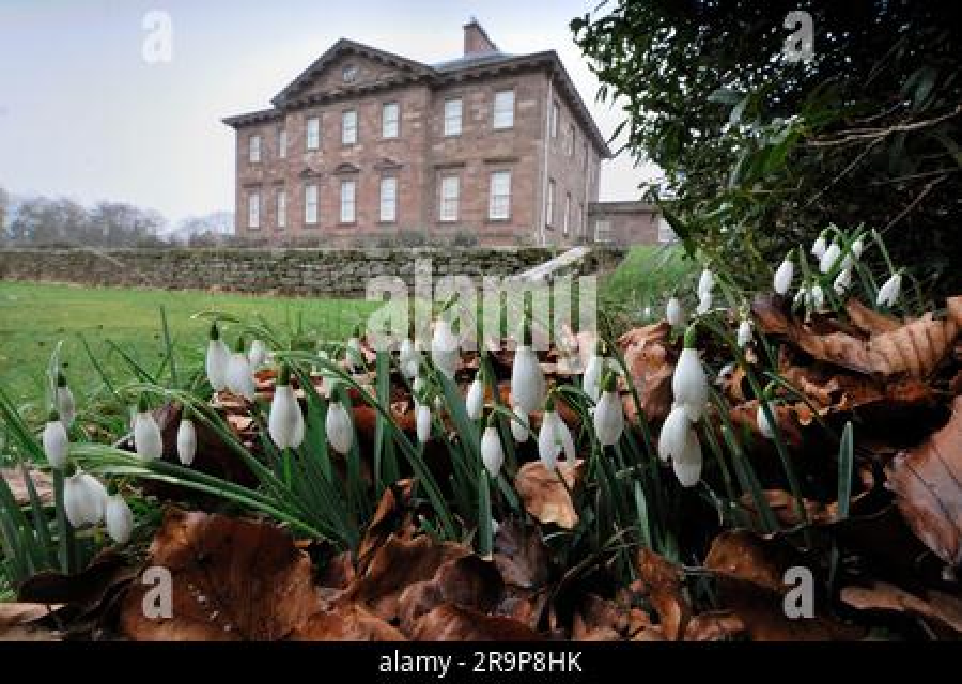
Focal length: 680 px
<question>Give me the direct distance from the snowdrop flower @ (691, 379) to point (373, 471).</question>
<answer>0.13 metres</answer>
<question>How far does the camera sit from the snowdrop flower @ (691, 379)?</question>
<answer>0.20 metres</answer>
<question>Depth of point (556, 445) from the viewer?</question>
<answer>0.21 metres</answer>
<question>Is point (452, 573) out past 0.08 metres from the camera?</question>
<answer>Yes</answer>
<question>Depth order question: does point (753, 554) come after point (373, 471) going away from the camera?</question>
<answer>No</answer>
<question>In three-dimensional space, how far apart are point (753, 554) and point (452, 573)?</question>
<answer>0.09 metres</answer>
